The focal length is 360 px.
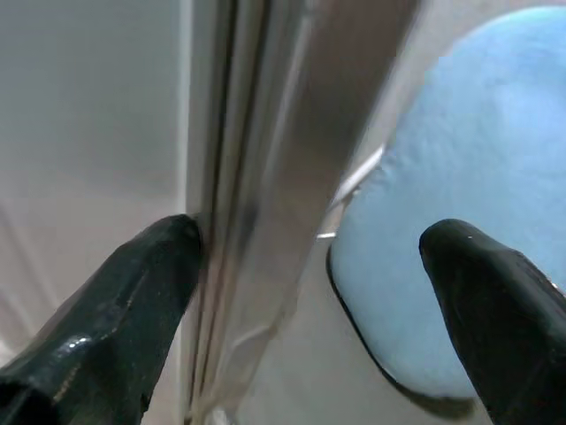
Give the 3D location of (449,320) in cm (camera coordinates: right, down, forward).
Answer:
(4.1, 2.7, 8.7)

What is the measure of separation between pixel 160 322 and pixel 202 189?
3.4 cm

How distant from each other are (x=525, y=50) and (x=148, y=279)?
497mm

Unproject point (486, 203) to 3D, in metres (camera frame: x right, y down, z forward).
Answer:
(0.229, -0.008, 0.398)

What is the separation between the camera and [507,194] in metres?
0.385

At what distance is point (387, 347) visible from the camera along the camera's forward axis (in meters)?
0.469

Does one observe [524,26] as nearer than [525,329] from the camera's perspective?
No

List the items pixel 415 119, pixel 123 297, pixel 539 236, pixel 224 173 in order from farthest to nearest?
1. pixel 415 119
2. pixel 539 236
3. pixel 224 173
4. pixel 123 297

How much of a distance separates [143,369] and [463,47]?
0.536m

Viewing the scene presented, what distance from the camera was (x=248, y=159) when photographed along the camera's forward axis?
0.276ft

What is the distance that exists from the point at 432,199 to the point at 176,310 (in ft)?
1.384

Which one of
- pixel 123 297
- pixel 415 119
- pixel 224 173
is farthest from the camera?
pixel 415 119

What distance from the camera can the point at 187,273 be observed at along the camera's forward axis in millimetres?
90

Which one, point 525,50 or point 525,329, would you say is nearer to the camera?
point 525,329

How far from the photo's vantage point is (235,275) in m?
0.111

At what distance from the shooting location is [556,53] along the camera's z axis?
38.5cm

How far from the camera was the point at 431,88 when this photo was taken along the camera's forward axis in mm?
479

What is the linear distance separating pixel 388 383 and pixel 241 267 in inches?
18.70

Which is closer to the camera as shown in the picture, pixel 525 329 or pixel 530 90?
pixel 525 329

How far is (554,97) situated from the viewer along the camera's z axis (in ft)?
1.224

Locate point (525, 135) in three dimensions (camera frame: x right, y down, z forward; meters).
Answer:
(0.263, -0.082, 0.382)

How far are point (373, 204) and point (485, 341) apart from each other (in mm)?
455

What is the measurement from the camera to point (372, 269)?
50.1 cm
